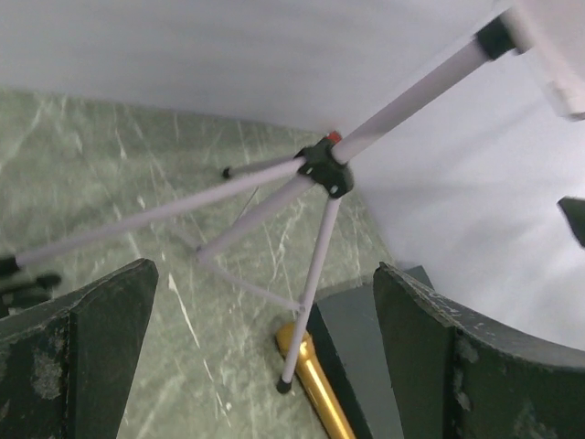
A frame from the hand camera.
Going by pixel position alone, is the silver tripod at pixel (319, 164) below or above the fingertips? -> In the image, the silver tripod at pixel (319, 164) is above the fingertips.
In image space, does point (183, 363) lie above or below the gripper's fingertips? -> In the picture, point (183, 363) is below the gripper's fingertips.
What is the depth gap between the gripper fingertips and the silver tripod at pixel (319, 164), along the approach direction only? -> Only counting the approach direction, the silver tripod at pixel (319, 164) is forward of the fingertip plane by 183 millimeters.
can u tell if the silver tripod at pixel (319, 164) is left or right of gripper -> Relative to the gripper, the silver tripod at pixel (319, 164) is on the right.
